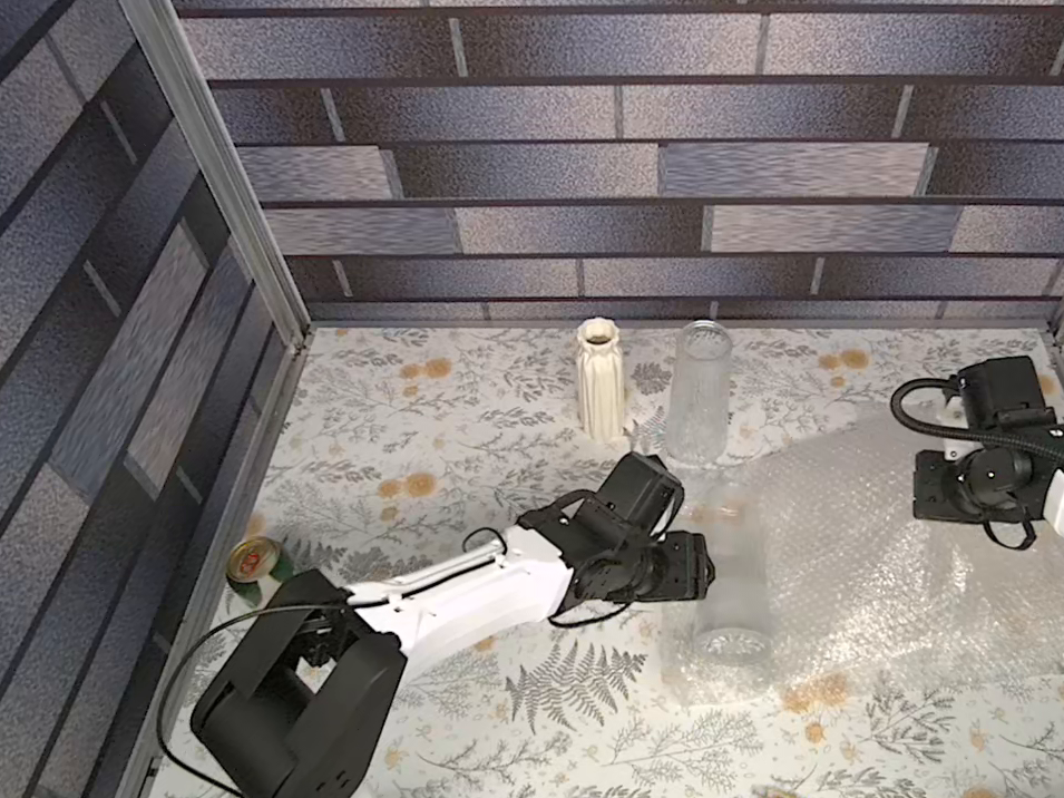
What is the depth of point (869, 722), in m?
0.87
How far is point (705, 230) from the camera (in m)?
1.15
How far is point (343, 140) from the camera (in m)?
1.03
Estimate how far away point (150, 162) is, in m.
0.92
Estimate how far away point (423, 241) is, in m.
1.16
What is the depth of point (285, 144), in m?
1.03
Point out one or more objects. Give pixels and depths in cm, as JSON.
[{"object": "white ribbed vase", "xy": [599, 339], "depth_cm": 98.7}]
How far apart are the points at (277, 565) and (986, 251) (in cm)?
102.3
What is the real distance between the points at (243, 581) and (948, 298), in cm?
104.0
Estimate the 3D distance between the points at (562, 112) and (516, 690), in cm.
69.2
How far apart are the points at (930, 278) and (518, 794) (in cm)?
90.2
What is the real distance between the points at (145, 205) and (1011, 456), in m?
0.93
